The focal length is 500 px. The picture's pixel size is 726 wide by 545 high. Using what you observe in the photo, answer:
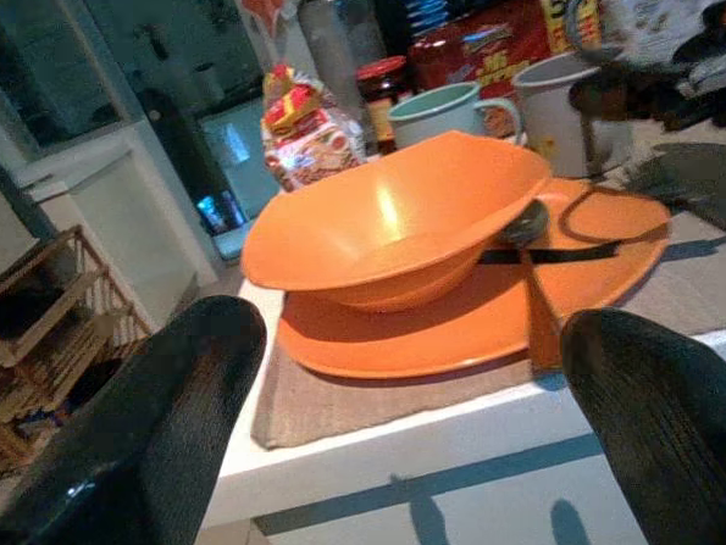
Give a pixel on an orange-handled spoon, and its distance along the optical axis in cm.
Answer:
[532, 296], 25.2 cm

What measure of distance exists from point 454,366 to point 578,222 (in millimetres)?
143

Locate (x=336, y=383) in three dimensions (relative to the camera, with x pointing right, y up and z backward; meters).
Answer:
(-0.014, -0.058, -0.260)

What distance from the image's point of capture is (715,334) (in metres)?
0.208

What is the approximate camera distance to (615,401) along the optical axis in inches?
3.20

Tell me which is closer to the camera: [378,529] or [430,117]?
[378,529]

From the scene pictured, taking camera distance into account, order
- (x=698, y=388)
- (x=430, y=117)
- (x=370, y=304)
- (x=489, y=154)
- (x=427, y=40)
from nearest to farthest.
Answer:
(x=698, y=388), (x=370, y=304), (x=489, y=154), (x=430, y=117), (x=427, y=40)

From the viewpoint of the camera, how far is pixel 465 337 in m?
0.249

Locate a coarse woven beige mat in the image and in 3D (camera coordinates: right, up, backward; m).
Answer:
[297,396], at (-0.034, -0.066, -0.261)

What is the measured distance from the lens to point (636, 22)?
1.494ft

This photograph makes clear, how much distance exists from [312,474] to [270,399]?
1.94 inches

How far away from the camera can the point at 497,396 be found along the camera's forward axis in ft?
0.720

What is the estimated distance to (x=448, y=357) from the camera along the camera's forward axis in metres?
0.236

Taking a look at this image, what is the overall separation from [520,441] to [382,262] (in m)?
0.148

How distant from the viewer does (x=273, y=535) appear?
290mm

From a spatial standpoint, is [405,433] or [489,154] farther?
[489,154]

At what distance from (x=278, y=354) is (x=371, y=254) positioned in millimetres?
97

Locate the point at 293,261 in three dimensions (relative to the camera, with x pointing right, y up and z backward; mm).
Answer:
(-43, 7, -309)

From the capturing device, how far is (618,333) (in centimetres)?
8.4
